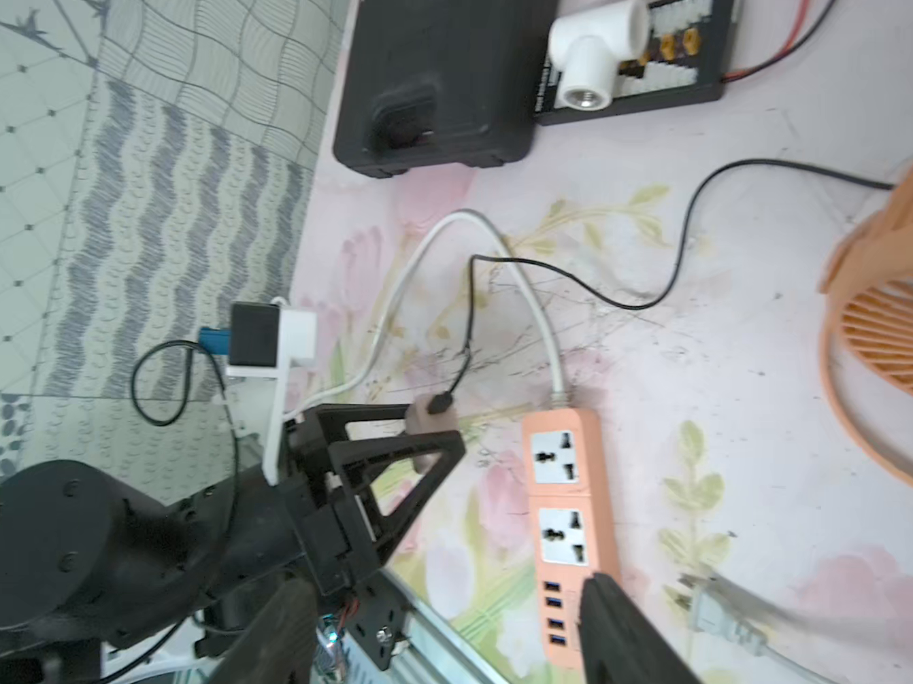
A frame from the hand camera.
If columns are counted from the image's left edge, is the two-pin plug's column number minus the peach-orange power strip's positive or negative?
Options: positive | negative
positive
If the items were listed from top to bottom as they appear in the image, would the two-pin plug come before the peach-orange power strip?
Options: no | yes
no
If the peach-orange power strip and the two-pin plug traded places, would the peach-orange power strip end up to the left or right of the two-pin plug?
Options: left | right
right
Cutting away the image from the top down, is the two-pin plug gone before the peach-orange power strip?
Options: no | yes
no
